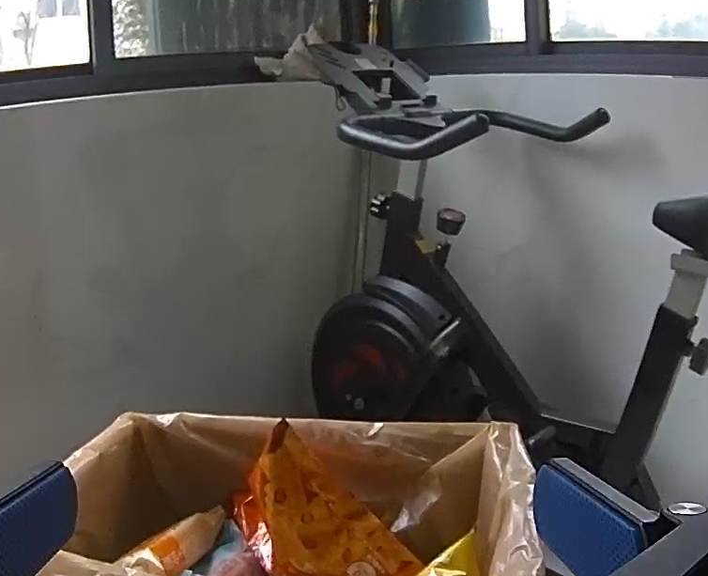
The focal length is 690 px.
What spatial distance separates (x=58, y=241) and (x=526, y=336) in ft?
3.28

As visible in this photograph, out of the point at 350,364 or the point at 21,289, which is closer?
the point at 21,289

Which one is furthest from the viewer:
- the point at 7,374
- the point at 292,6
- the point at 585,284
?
the point at 292,6

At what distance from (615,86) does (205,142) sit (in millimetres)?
827

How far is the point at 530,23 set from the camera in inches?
60.21

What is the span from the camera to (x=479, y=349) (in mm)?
1292

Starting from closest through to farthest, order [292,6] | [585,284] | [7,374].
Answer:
[7,374]
[585,284]
[292,6]

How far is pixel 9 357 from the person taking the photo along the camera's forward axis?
1.19m

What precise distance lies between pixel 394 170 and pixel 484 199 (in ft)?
0.70

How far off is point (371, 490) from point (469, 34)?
4.844 ft

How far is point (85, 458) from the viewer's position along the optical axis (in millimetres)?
464

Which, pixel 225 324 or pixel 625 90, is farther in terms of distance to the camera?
pixel 225 324

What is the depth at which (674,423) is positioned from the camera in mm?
1266

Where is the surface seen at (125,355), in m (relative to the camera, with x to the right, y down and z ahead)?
(-0.455, 0.135, 1.350)

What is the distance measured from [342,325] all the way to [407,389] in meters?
0.21

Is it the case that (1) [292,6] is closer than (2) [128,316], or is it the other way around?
(2) [128,316]

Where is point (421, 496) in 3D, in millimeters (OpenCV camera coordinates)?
(49, 147, 483)

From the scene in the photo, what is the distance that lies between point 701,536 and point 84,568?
0.33m

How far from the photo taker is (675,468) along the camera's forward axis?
127.0 centimetres

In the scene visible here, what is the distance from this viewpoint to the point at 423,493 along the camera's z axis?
0.48 meters

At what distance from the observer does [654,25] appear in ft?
4.31

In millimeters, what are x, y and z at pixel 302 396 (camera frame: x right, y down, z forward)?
(-124, 265, 1697)

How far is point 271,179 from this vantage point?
152.6 centimetres
